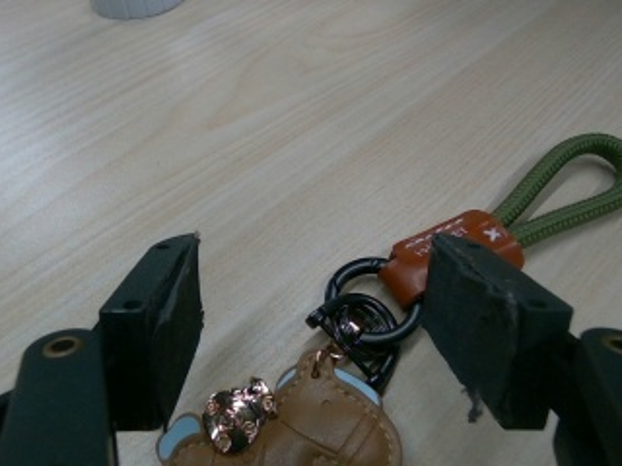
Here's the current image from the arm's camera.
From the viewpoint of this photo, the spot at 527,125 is 0.176 metres away.
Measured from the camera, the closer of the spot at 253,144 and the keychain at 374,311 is the keychain at 374,311.
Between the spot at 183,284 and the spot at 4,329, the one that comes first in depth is the spot at 183,284.
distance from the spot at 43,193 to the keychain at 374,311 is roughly 0.127 metres
